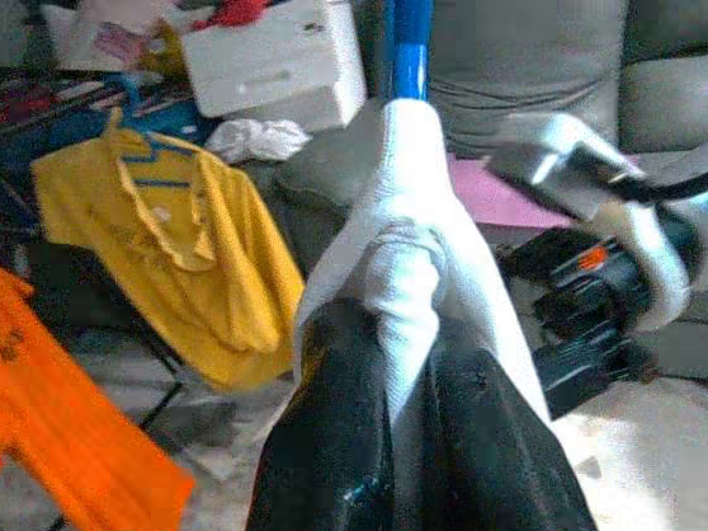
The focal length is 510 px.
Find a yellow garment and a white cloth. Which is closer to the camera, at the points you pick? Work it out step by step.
Yellow garment: at (197, 254), depth ~ 89.8 cm
White cloth: at (409, 254), depth ~ 8.3 cm
Compare the depths: 8.3 < 89.8
Answer: white cloth
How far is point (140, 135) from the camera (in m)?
0.834
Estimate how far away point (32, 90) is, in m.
1.008
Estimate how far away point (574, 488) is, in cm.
6.0
